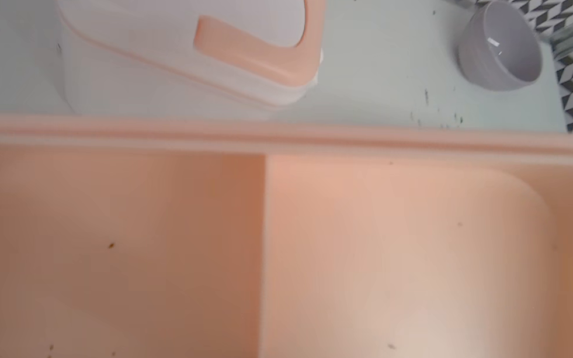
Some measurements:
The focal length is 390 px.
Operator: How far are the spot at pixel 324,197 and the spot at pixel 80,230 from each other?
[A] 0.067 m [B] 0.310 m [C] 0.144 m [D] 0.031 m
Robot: [A] 0.067 m
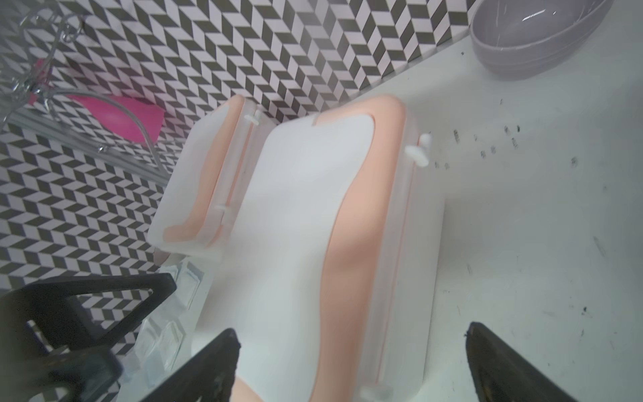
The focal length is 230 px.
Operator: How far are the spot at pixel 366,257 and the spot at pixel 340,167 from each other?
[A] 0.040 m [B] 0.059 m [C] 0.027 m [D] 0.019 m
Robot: [B] 0.059 m
